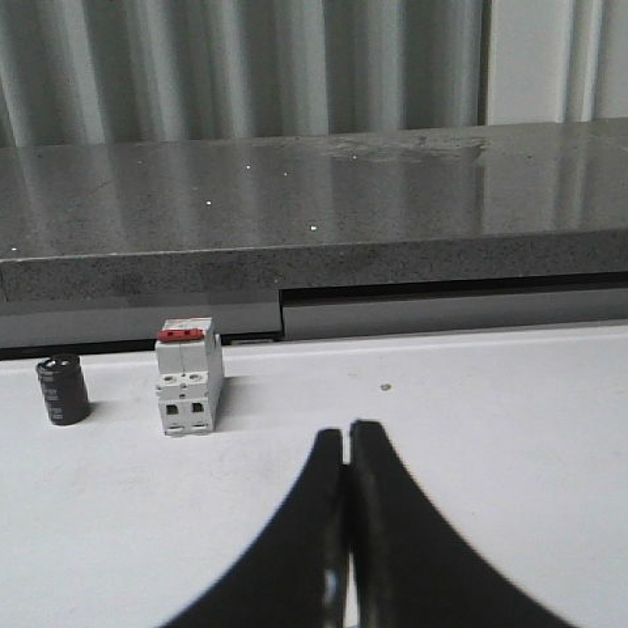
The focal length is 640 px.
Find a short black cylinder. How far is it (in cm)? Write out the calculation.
Location: (60, 378)
Edge pixels: (55, 356), (74, 423)
Apparent size = sqrt((74 - 55)**2 + (423 - 356)**2) = 70 px
Actual size ~ 5.2 cm
Depth = focal length * actual size / apparent size = 640 * 5.2 / 70 = 47.5 cm
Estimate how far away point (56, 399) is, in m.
0.474
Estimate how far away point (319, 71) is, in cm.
101.2
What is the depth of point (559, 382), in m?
0.511
